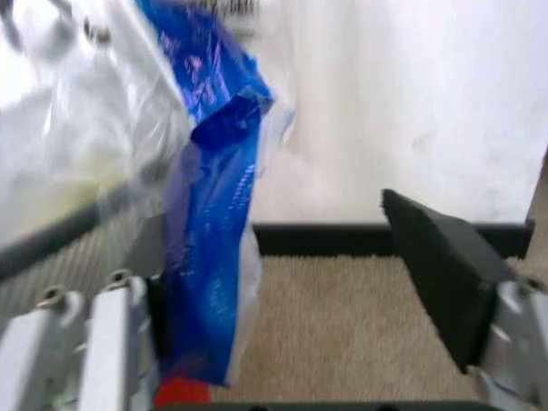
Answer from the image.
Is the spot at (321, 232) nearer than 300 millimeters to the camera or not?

no

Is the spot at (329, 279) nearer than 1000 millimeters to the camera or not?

yes

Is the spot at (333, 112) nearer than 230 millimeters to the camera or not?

no

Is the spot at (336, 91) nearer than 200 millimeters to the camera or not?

no

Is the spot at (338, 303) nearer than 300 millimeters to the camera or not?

no

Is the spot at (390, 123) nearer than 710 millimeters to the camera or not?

yes

